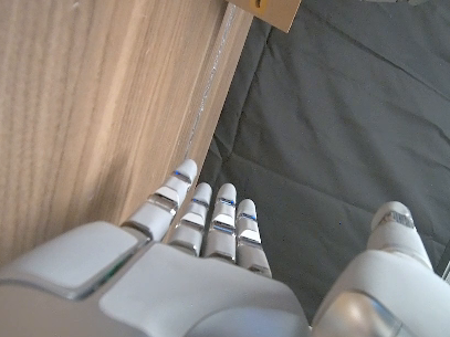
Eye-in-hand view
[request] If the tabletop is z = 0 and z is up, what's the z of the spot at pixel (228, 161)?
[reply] Its height is 5.8 cm.
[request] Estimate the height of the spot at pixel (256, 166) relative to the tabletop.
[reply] Its height is 13.4 cm.
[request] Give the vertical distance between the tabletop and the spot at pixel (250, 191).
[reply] Its height is 14.3 cm.
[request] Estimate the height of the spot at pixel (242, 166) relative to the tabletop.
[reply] It's 9.8 cm up.
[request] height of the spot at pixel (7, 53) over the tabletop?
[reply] It's 0.0 cm up.
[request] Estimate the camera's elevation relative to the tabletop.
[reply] The camera is at 8.4 cm.
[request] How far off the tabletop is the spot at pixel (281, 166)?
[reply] Its height is 19.9 cm.
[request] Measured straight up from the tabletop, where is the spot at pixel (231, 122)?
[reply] It's 3.1 cm up.
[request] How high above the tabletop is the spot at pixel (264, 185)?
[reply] It's 17.4 cm up.
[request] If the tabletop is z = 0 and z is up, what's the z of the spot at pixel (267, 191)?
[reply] Its height is 18.7 cm.
